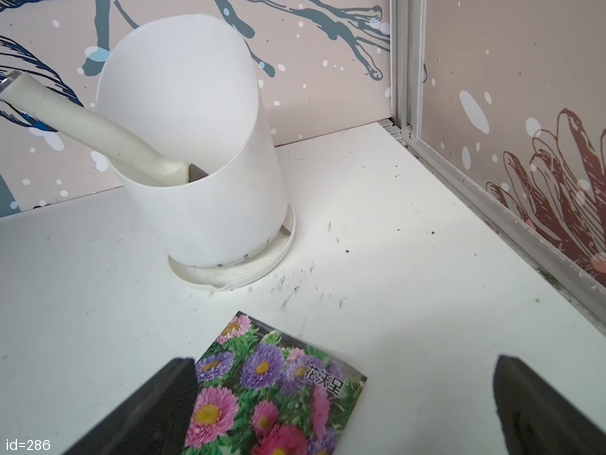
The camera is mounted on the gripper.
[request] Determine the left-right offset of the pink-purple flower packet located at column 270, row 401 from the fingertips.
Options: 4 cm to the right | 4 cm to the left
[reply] 4 cm to the left
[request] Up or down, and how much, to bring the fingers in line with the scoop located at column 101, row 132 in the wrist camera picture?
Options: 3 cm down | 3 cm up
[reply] 3 cm up
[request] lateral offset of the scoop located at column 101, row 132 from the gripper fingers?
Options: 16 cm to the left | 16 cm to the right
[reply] 16 cm to the left
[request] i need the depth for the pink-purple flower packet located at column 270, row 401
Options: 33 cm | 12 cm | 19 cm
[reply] 19 cm
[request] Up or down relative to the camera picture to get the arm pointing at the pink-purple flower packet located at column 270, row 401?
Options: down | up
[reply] down
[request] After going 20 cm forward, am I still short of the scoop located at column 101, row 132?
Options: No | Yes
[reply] No
